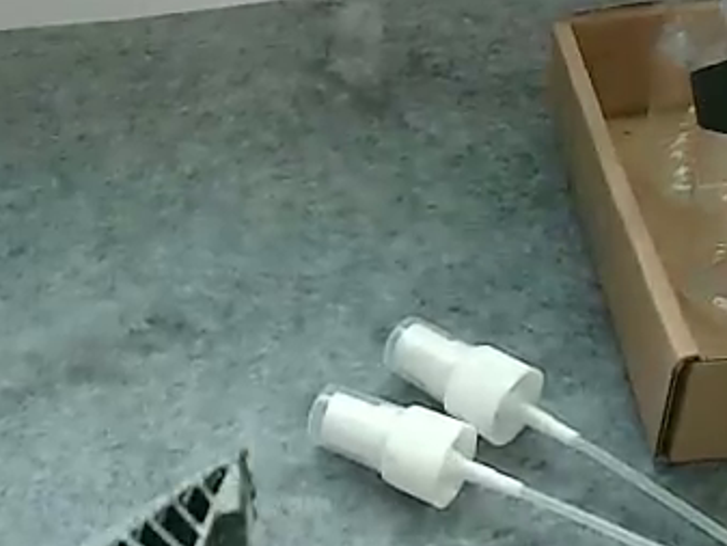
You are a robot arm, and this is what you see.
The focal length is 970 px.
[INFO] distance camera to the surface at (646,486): 9.6 inches
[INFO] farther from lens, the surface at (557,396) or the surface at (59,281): The surface at (59,281)
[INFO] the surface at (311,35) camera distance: 16.7 inches
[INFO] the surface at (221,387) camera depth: 11.3 inches
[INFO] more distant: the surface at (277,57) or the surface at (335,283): The surface at (277,57)
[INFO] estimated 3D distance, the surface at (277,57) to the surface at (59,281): 5.7 inches
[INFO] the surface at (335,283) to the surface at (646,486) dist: 4.6 inches
